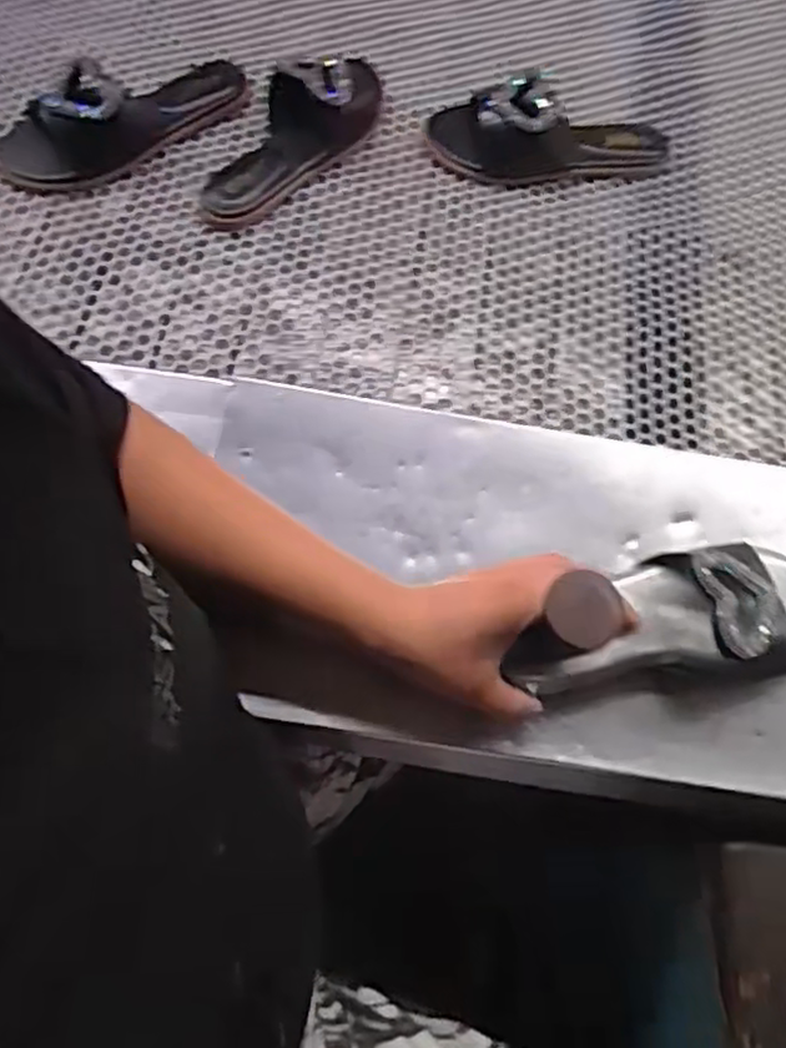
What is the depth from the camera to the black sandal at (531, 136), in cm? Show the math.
Opposite edges: (429, 152), (664, 133)
True size across the view ≈ 23.0 cm
Size in the image = √((664 − 429)² + (152 − 133)²) = 236 px
Focal length ≈ 810 px
Distance = focal length × true size / size in the image = 810 × 23.0 / 236 = 78.9 cm
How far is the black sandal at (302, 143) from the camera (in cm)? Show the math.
Opposite edges: (344, 57), (239, 227)
True size across the view ≈ 18.8 cm
Size in the image = √((344 − 239)² + (227 − 57)²) = 200 px
Distance = focal length × true size / size in the image = 810 × 18.8 / 200 = 76.1 cm
